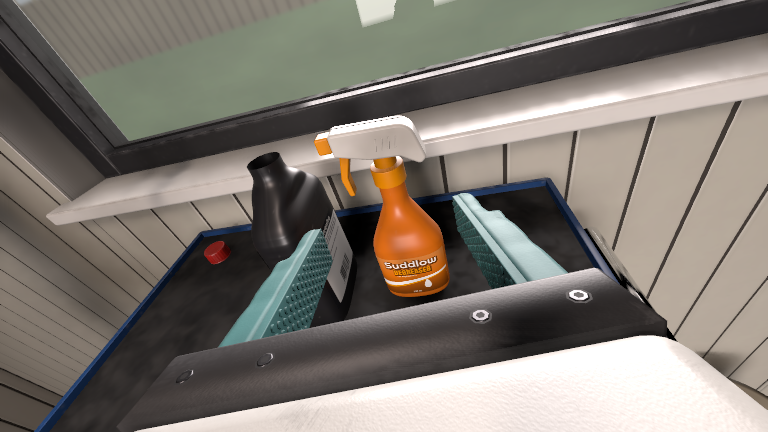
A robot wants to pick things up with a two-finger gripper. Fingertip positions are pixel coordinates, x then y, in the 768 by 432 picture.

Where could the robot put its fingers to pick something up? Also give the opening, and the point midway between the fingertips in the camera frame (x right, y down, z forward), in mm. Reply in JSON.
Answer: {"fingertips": [[204, 265], [234, 244]], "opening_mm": 60, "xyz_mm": [-304, 72, 554]}

